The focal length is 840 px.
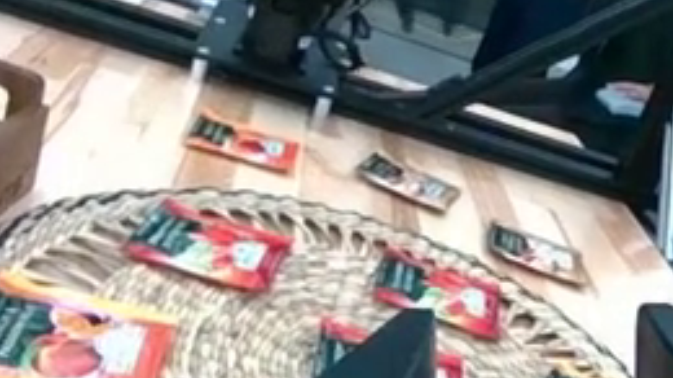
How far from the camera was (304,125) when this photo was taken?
2.315 ft

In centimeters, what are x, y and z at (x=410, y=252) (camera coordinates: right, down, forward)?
(4.8, 4.0, 53.1)

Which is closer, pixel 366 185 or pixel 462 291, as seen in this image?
pixel 462 291

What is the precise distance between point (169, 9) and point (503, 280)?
0.46 m

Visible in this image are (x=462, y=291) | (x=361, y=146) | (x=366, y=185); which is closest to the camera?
(x=462, y=291)

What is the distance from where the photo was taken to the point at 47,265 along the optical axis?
1.343ft

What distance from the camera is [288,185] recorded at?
589 mm

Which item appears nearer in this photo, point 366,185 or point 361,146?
point 366,185

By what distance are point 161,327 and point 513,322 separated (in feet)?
0.70

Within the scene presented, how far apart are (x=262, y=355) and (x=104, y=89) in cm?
32.0

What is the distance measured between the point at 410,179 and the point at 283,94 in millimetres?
152

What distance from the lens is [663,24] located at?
77.2cm

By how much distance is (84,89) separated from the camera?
0.63 m

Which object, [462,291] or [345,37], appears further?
[345,37]

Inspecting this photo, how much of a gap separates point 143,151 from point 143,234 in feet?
0.40

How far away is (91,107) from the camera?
1.997 feet

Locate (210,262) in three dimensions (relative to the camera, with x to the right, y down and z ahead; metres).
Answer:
(-0.063, 0.038, 0.446)

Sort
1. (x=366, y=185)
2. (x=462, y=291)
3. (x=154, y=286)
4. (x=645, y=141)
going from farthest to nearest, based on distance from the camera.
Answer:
(x=645, y=141) > (x=366, y=185) > (x=462, y=291) > (x=154, y=286)

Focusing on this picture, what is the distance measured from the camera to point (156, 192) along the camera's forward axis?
1.667ft

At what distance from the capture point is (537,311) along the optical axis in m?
0.52

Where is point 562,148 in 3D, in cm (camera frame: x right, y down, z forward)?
(22.8, -4.0, 82.0)

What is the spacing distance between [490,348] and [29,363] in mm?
234

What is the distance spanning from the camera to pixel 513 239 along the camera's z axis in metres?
0.62
